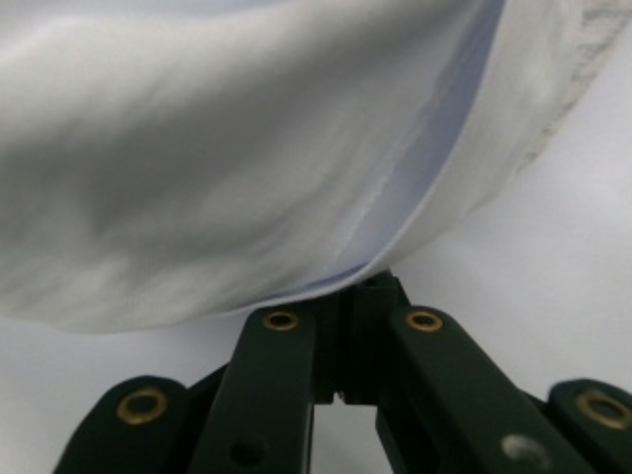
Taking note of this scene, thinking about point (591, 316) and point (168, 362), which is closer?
point (168, 362)

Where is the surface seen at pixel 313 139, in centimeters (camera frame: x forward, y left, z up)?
(9.8, 0.1, 2.2)

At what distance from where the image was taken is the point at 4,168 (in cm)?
9.3

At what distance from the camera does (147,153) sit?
97 mm

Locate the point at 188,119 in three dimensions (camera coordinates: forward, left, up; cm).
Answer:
(9.7, 2.9, 2.7)

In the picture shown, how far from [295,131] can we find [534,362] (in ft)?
0.299

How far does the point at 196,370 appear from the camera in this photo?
0.301ft

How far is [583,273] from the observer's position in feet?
0.410

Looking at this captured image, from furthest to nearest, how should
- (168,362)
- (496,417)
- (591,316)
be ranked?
(591,316), (168,362), (496,417)

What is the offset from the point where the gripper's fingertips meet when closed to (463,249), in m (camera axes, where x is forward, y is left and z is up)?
(0.004, -0.037, 0.003)

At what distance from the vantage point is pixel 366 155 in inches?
3.85

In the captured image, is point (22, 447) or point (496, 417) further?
point (22, 447)

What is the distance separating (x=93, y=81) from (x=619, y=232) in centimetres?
14.6

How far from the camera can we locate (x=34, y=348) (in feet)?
0.360

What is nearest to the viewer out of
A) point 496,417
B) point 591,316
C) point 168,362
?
point 496,417

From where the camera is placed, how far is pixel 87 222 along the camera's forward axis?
98 mm

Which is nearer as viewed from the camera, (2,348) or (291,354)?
(291,354)

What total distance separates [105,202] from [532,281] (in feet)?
0.382

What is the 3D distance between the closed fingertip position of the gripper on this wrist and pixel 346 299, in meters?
0.029

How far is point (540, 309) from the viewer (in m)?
0.123

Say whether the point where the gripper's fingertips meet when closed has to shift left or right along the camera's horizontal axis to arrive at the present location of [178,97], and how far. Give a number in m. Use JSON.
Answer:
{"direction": "left", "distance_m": 0.033}

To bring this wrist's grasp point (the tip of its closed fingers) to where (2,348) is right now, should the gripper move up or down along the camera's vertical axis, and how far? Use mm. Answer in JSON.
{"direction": "down", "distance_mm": 23}

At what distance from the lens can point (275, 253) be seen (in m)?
0.101

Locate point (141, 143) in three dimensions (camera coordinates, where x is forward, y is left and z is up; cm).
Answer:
(9.6, 4.0, 2.2)

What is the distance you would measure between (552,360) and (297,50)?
0.107 metres

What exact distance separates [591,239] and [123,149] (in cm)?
12.8
